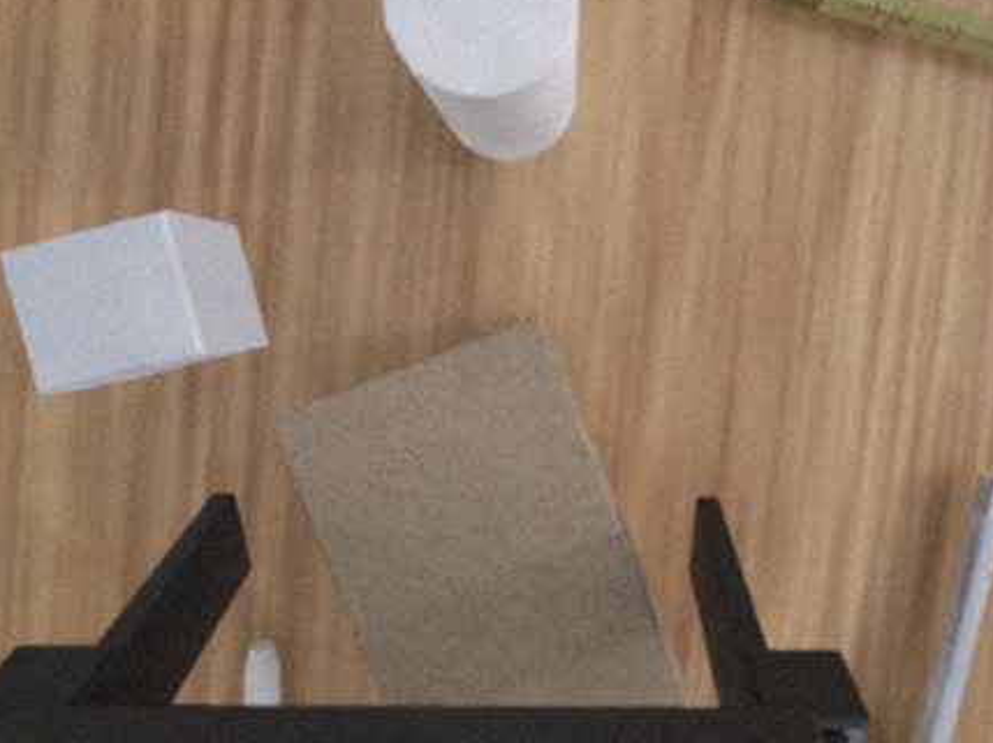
Q: gripper has to go left to reach the block at column 133, row 299? Reply YES or NO.
A: YES.
Q: What is the forward (approach-axis) distance from the jaw tips to the cylinder? Use a full sentence.
A: Along the tool axis, the cylinder sits beyond the tool tip by 0.9 cm.
Q: please estimate depth for the plug at column 262, row 674
Use a full sentence.
A: The camera is separated from the plug at column 262, row 674 by 17.1 cm.
Q: Is the plug at column 262, row 674 further left than the gripper is? Reply YES or NO.
A: YES.
Q: how far to the box at column 480, row 533 from the fingertips
Use a full sentence.
A: From the fingertips, the distance to the box at column 480, row 533 comes to 0.7 cm.
Q: How far is the cylinder displaced sideways from the gripper fingers? Use a full sentence.
A: To be in line with the cylinder, the fingertips should slide 0.8 cm to the right.
Q: how far forward along the gripper's axis is the block at column 133, row 299 relative to the finger tips
Use a full sentence.
A: In the gripper's forward direction, the gap from the tips to the block at column 133, row 299 measures 1.4 cm.
